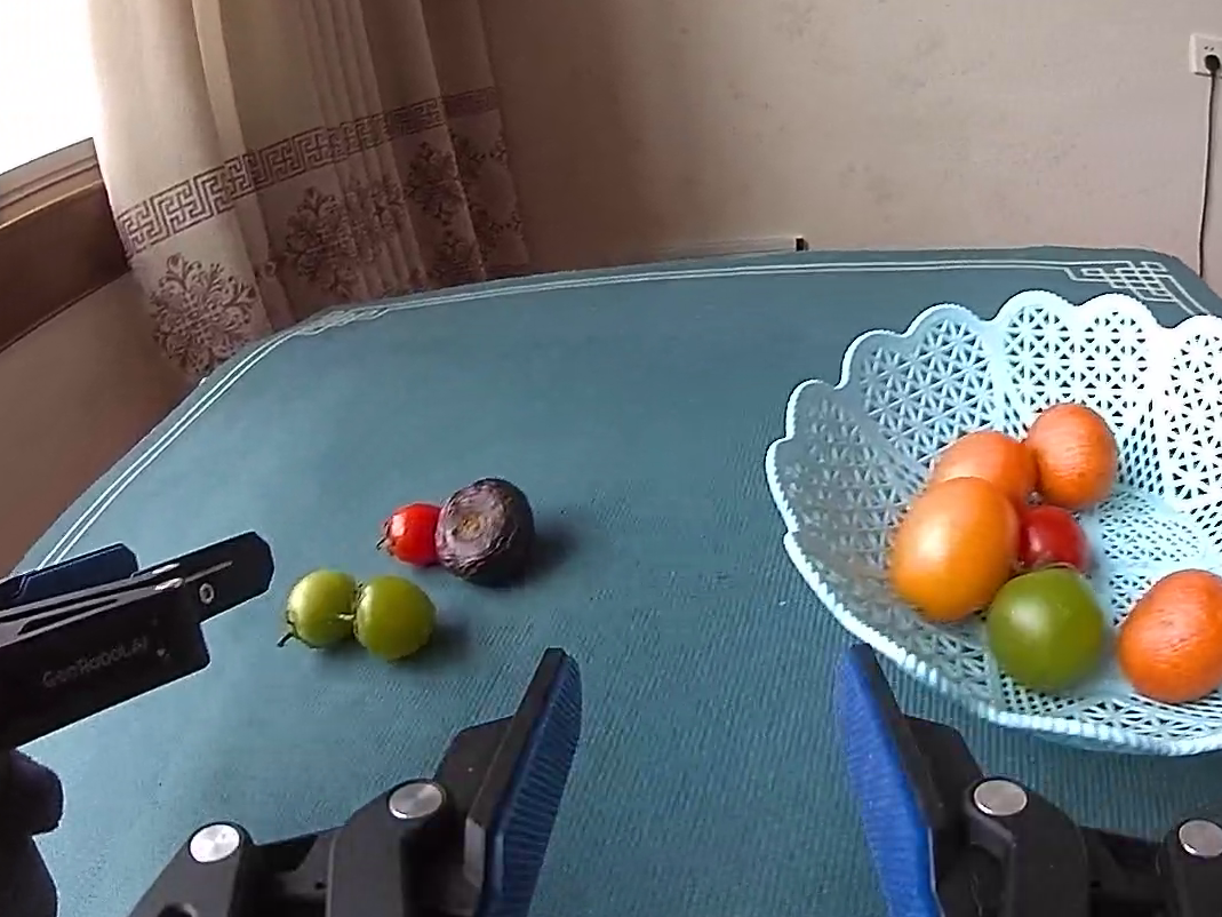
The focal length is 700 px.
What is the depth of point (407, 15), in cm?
86.8
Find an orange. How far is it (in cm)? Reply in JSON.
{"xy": [1181, 636], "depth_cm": 15.1}
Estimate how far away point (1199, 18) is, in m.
0.952
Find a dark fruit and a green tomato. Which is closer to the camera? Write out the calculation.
Dark fruit: at (488, 527), depth: about 25.9 cm
Green tomato: at (393, 620), depth: about 22.7 cm
Comparison: 22.7 < 25.9
Answer: green tomato
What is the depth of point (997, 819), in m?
0.072
